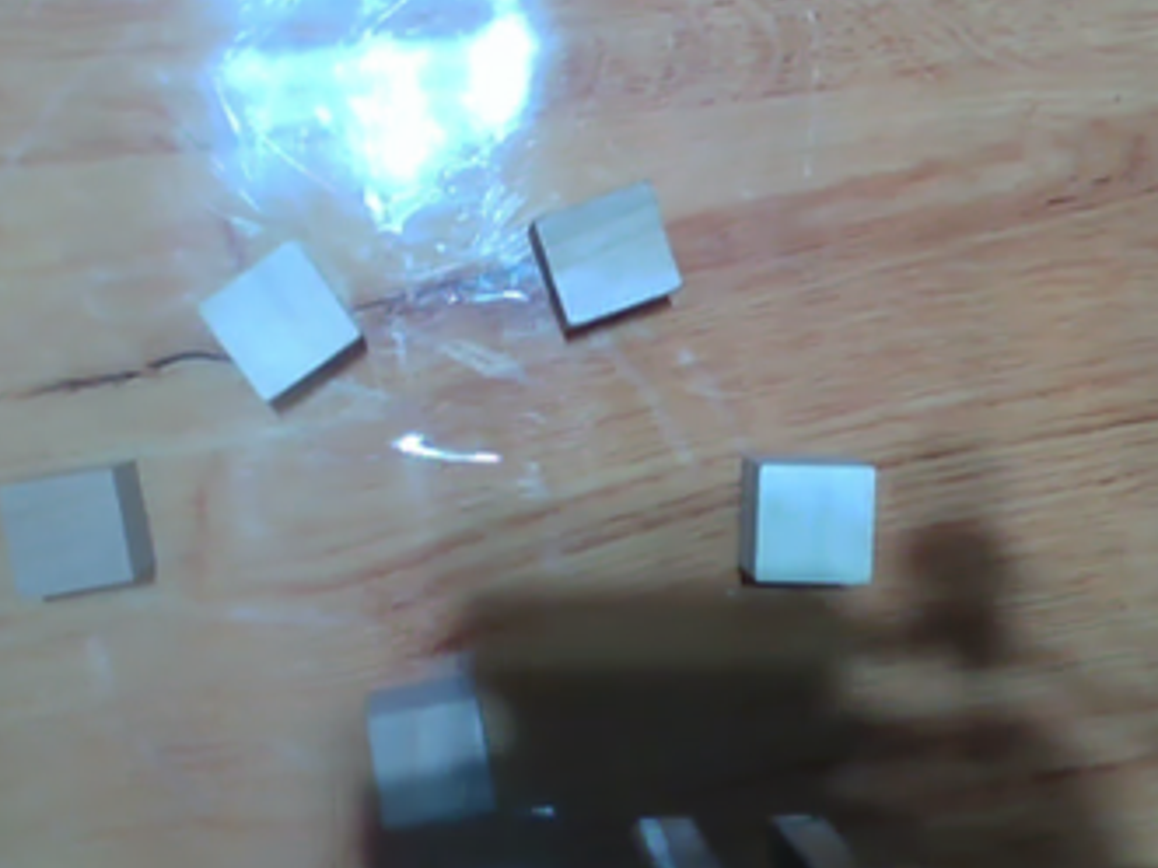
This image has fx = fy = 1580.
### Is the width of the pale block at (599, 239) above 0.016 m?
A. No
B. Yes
B.

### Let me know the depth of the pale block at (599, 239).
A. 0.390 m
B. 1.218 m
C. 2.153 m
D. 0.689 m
A.

